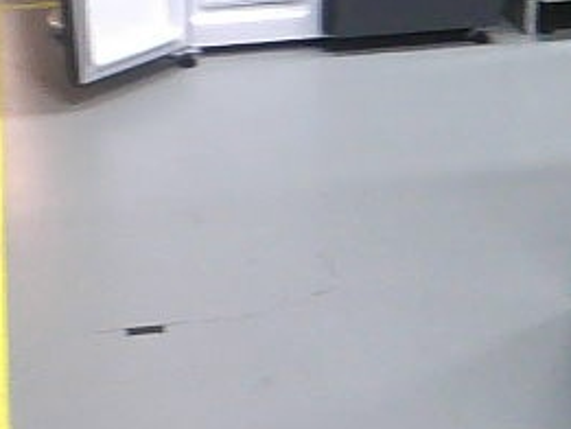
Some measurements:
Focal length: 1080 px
What distance separates the floor seen at x=298, y=209 from the camera, in cm? Just the number.
Answer: 208
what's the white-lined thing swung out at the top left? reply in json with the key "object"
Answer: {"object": "open door"}
Camera-to-point x=375, y=163 range, in cm? Just the number.
Answer: 226
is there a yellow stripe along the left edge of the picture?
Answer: yes, a yellow stripe runs down the left edge.
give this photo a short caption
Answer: cracked grey floor by an open appliance door
